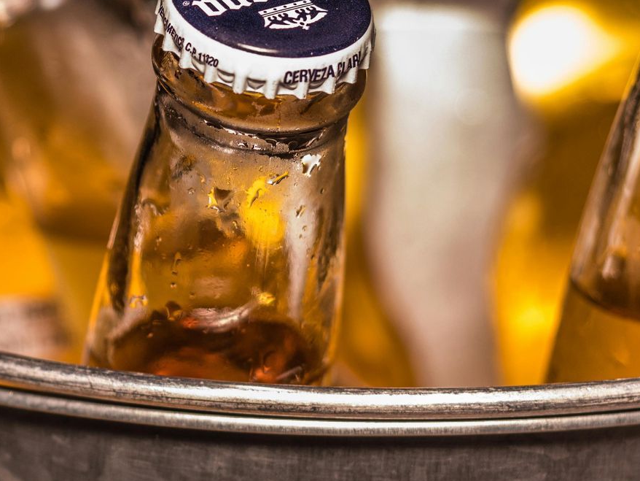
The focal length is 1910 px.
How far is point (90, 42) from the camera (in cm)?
34.6
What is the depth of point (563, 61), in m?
0.433
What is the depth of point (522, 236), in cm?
43.7
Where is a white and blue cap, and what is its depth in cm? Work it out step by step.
Position in the image: (267, 20)
Edges: (160, 3), (370, 39)
Apparent span = sqrt((370 - 160)**2 + (39 - 3)**2) = 213 px
Physical span ~ 3.0 cm
Distance = focal length * physical span / apparent span = 1910 * 3.0 / 213 = 26.9 cm
